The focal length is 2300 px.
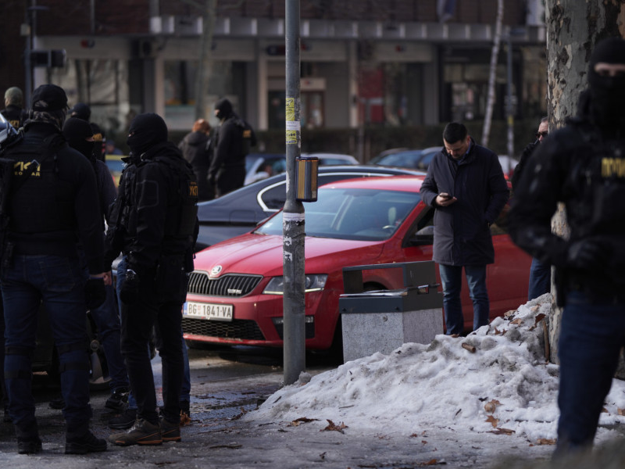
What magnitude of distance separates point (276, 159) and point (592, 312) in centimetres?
3953

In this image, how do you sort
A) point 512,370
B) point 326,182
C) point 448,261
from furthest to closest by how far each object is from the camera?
point 326,182, point 448,261, point 512,370

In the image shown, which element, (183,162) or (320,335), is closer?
(183,162)

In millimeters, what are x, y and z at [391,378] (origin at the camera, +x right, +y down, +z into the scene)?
(490, 899, 14334)

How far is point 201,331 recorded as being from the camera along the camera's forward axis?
63.8 feet

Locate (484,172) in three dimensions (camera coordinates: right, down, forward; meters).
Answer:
(1.37, -0.49, 18.23)

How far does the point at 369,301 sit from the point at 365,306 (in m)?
0.05

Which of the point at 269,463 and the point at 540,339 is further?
the point at 540,339

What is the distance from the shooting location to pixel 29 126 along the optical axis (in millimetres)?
12766

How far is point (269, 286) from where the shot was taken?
61.5ft

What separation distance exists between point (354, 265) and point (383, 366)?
15.0 ft

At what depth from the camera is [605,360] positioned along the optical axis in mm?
8104

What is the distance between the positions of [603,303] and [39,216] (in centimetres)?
499

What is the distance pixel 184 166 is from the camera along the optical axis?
13066mm

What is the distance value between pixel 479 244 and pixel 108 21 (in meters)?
53.1

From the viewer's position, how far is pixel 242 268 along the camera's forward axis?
1928 cm

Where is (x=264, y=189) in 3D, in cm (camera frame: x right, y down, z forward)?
(-53, -50, 2539)

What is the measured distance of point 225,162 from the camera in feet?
98.7

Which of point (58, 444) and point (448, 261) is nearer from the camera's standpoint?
point (58, 444)

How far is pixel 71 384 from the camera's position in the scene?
1262 cm

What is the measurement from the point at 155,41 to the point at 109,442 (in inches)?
2439

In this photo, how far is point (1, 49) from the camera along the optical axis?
65.6m

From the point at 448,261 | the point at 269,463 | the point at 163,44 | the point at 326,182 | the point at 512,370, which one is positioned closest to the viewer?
the point at 269,463
